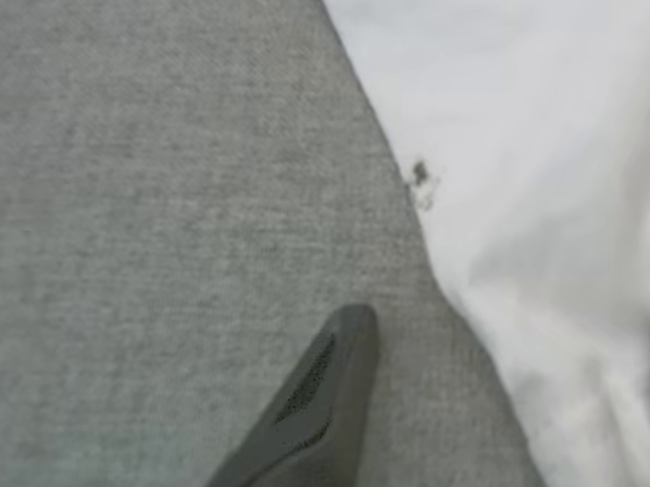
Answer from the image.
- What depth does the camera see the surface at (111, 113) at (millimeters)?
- I'd estimate 120 millimeters.
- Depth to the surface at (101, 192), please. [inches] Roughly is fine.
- Around 4 inches.
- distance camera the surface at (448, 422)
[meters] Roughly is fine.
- Roughly 0.09 meters.
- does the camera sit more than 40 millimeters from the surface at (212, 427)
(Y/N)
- Y
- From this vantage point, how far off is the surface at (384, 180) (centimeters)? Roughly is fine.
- The depth is 11 centimeters.
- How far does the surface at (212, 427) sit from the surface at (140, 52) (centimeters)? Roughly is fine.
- approx 6 centimeters
